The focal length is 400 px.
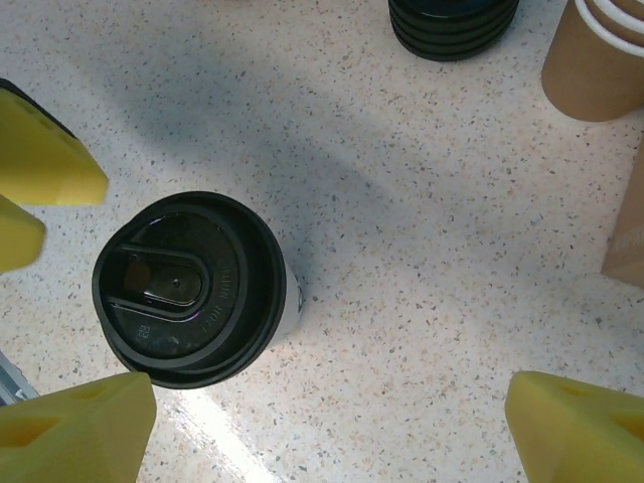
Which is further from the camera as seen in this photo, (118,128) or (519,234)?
(118,128)

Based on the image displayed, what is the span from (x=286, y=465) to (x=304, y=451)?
1.5 centimetres

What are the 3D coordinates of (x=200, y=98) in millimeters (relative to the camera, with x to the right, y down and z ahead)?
(-103, -124, 328)

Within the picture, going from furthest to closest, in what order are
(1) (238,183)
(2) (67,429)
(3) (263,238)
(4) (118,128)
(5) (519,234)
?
1. (4) (118,128)
2. (1) (238,183)
3. (5) (519,234)
4. (3) (263,238)
5. (2) (67,429)

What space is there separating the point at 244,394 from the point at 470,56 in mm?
288

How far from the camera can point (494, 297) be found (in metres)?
0.258

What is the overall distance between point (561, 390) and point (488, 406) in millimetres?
191

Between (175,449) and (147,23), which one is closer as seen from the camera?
(175,449)

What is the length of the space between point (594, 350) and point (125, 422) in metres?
0.265

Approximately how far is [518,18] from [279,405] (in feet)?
1.093

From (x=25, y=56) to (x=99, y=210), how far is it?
18.7cm

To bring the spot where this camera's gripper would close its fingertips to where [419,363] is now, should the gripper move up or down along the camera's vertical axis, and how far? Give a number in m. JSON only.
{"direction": "down", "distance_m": 0.043}

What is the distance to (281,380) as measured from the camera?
0.882ft

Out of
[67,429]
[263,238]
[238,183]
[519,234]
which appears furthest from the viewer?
[238,183]

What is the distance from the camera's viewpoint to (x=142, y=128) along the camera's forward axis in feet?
1.089

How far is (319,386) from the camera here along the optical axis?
0.866 ft

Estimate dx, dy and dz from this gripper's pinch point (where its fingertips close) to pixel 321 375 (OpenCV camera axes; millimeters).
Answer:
(-3, 53, 172)

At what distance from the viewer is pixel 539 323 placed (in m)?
0.250

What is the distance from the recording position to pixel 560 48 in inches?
9.14

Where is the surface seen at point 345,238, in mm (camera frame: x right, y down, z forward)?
(16, -5, 283)

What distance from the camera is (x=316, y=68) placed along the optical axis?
0.316m

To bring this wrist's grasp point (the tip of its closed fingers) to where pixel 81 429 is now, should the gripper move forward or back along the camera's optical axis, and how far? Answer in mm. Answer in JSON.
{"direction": "back", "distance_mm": 26}

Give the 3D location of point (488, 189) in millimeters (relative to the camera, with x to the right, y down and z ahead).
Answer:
(115, -39, 273)

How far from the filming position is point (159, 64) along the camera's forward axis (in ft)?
1.125

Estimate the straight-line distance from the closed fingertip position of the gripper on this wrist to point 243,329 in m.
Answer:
0.077

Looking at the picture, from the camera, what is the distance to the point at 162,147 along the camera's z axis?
32.4 cm

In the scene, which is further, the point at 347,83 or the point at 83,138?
the point at 83,138
